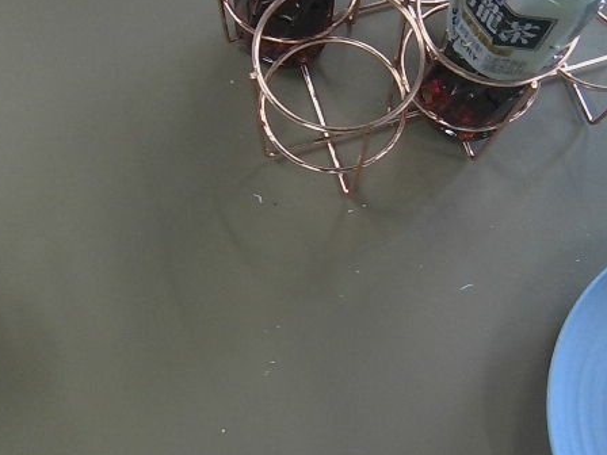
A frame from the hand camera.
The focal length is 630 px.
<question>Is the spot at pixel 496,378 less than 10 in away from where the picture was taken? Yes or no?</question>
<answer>no</answer>
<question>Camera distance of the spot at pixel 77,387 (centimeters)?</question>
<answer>38.2 cm</answer>
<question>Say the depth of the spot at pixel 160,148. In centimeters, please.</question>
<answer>42.2 cm</answer>
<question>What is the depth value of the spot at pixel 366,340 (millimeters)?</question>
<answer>390 mm</answer>
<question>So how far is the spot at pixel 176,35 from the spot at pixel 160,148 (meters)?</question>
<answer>0.084 m</answer>
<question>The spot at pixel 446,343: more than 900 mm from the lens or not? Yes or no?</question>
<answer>no</answer>
